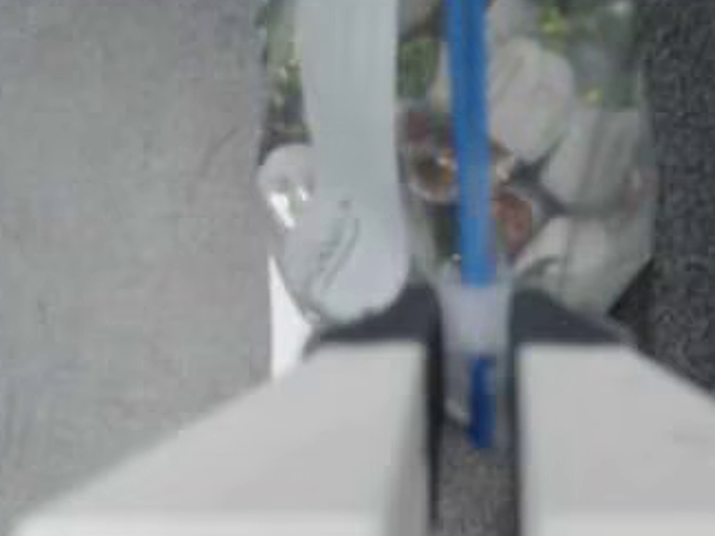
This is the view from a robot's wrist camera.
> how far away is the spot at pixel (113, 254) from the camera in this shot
The camera sees the spot at pixel (113, 254) at a depth of 29.6 cm.
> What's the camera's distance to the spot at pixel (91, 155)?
The depth at the spot at pixel (91, 155) is 30.0 cm.
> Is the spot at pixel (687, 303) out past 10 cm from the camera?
Yep.
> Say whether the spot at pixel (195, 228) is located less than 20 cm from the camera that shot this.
Nope.
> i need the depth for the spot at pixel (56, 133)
The depth of the spot at pixel (56, 133) is 30.1 cm.
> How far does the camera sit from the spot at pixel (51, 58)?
The depth at the spot at pixel (51, 58) is 30.3 cm.
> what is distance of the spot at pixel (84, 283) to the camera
The distance between the lens and the spot at pixel (84, 283) is 29.5 cm.
